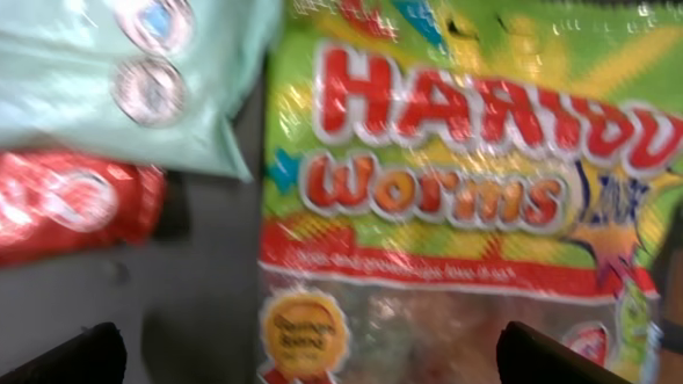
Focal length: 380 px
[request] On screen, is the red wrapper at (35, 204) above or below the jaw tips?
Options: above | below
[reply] above
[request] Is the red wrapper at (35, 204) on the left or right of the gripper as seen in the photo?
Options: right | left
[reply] left
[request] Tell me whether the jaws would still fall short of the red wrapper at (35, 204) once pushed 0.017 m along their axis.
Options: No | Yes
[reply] No
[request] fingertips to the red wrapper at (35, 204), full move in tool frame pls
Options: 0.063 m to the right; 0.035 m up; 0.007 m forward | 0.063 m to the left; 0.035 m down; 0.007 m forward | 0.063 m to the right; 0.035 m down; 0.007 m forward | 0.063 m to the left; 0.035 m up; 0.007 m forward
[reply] 0.063 m to the left; 0.035 m up; 0.007 m forward
